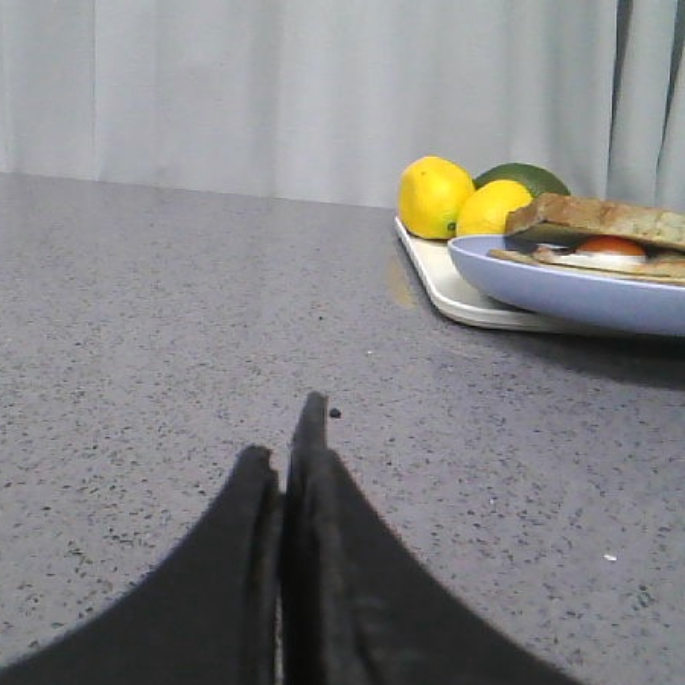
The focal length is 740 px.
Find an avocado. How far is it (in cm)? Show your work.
Position in the image: (524, 174)
Endpoints: (482, 173), (566, 186)
Apparent size = sqrt((566 - 482)^2 + (186 - 173)^2) = 85 px
True size: about 7.2 cm
Depth = focal length * true size / apparent size = 740 * 7.2 / 85 = 62.7 cm
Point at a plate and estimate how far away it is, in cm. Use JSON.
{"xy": [615, 302], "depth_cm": 38.8}
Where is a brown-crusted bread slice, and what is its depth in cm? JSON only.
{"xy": [630, 227], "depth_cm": 45.5}
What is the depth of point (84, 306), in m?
0.448
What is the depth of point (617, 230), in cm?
45.7
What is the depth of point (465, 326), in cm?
46.8
